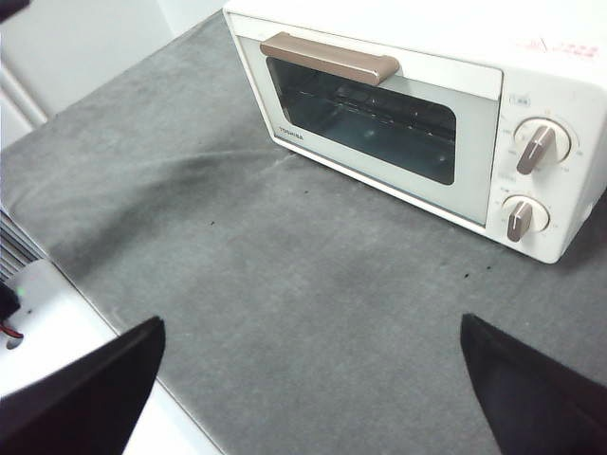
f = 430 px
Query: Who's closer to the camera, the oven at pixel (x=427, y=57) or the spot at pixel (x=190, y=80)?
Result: oven at pixel (x=427, y=57)
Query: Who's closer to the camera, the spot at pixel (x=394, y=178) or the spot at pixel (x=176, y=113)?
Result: spot at pixel (x=394, y=178)
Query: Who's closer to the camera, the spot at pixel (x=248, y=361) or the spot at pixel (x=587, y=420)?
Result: spot at pixel (x=587, y=420)
